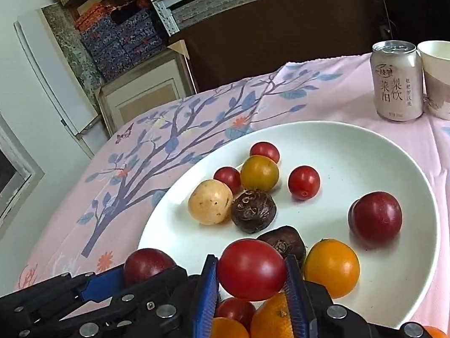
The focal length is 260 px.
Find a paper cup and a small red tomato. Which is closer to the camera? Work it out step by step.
Paper cup: pixel (447, 62), depth ≈ 18.6 cm
Small red tomato: pixel (304, 178), depth ≈ 22.2 cm
Compare the depths: 18.6 < 22.2
Closer: paper cup
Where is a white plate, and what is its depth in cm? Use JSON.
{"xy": [355, 161], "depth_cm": 23.7}
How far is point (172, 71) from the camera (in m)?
1.059
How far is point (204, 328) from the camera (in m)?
0.081
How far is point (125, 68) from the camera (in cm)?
123.5
